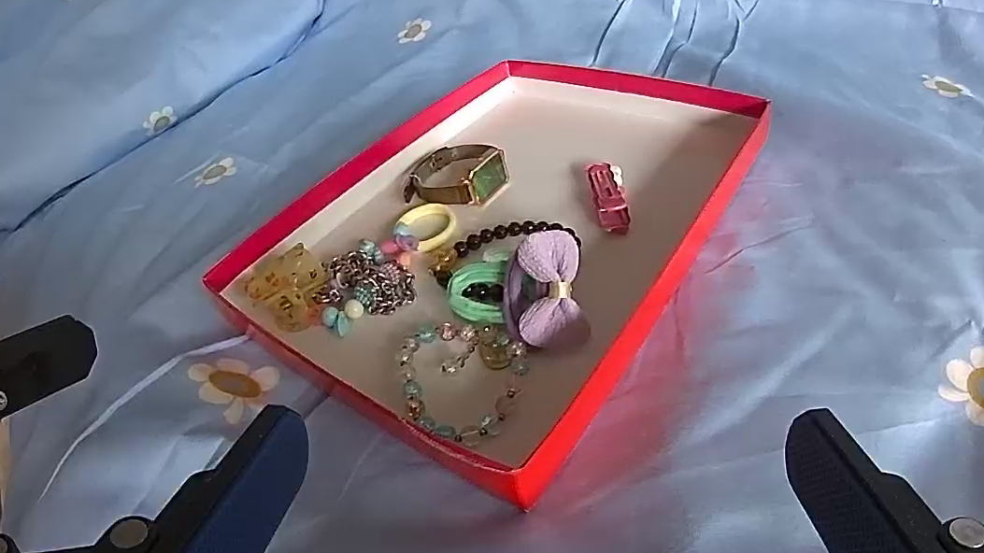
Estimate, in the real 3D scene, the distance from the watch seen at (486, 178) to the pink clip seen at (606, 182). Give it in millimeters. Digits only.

70

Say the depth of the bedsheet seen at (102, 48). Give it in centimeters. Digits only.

55.9

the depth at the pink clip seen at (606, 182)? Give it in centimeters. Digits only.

31.9

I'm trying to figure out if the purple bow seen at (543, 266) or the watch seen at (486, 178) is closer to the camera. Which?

purple bow

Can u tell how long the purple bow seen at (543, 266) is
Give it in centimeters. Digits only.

4.7

